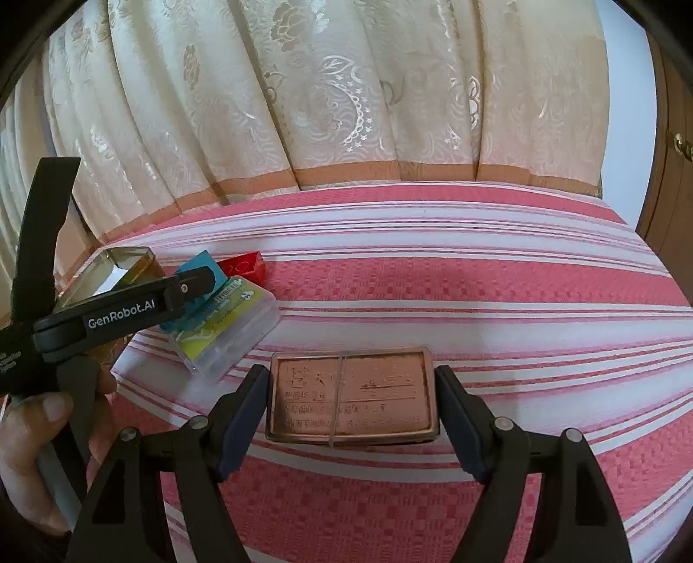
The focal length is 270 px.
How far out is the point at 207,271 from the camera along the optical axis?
0.157 metres

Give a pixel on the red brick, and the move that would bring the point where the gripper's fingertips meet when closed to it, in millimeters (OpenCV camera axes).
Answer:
[245, 266], offset (-92, -64, 89)

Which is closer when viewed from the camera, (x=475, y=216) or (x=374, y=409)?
(x=374, y=409)

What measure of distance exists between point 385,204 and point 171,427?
1.002 feet

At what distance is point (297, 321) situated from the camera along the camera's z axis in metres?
0.187

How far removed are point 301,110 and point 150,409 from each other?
380mm

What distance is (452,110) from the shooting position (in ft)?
0.871

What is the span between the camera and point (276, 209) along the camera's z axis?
34.0 centimetres

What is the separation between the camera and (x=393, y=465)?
0.110 m

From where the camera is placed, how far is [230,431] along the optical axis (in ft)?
0.228

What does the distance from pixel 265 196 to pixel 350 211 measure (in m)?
0.176

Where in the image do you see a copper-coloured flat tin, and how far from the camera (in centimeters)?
(351, 396), 10.4 centimeters

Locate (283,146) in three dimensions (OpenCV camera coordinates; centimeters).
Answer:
(-9.6, -22.2, 33.5)

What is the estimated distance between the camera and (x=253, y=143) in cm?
32.5

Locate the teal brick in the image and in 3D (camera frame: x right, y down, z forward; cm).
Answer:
(203,260), at (-11.1, -2.9, 17.9)

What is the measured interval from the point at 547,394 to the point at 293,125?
40.7 centimetres

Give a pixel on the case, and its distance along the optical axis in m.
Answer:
(225,329), 0.157 m

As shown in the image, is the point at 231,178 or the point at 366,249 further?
the point at 231,178

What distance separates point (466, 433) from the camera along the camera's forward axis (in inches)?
2.81

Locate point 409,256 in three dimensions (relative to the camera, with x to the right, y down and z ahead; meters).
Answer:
(0.051, -0.036, 0.222)

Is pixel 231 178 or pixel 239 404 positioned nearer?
pixel 239 404
